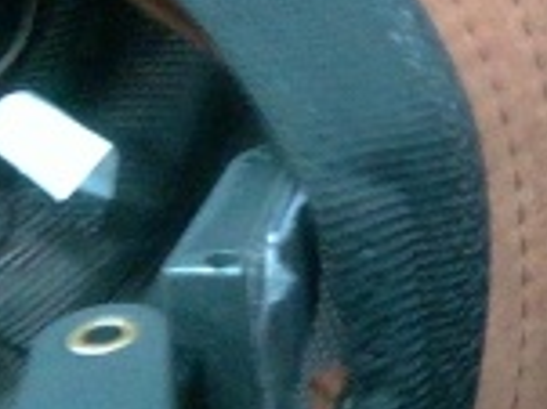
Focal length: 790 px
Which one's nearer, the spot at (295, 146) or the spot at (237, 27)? the spot at (295, 146)
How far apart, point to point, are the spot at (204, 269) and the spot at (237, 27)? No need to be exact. 6 cm
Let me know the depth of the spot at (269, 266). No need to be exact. 8 cm
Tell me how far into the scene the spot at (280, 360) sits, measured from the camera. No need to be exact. 8 cm
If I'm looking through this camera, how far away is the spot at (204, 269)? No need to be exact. 8 cm
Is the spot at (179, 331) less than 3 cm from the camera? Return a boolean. false
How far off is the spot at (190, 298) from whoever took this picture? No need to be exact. 8 cm
